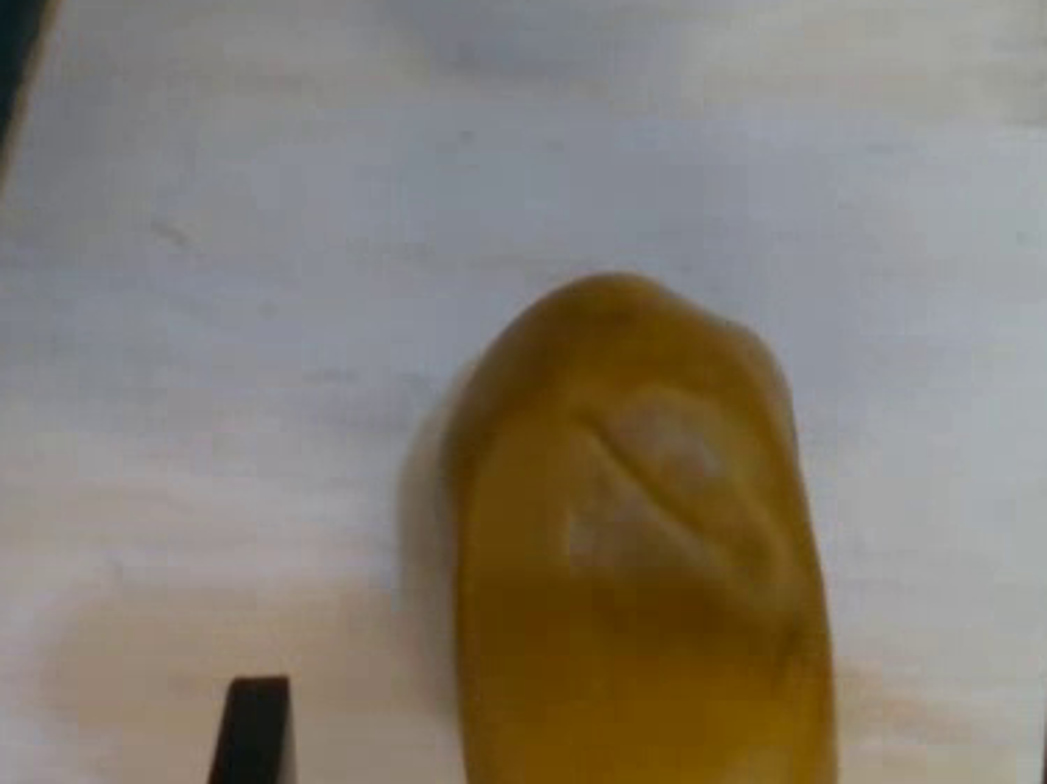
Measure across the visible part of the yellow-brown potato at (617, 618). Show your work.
True size ≈ 5.0 cm
Opposite edges: (453, 633), (826, 599)
Size in the image = √((826 - 453)² + (633 - 599)²) = 375 px
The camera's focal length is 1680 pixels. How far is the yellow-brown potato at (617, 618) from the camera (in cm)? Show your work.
Depth = focal length · true size / size in the image = 1680 · 5.0 / 375 = 22.4 cm
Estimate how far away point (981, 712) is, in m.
0.267
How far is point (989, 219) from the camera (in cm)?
27.2
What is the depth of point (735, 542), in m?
0.221
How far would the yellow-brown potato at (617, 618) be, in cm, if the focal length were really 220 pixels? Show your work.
Depth = focal length · true size / size in the image = 220 · 5.0 / 375 = 2.9 cm
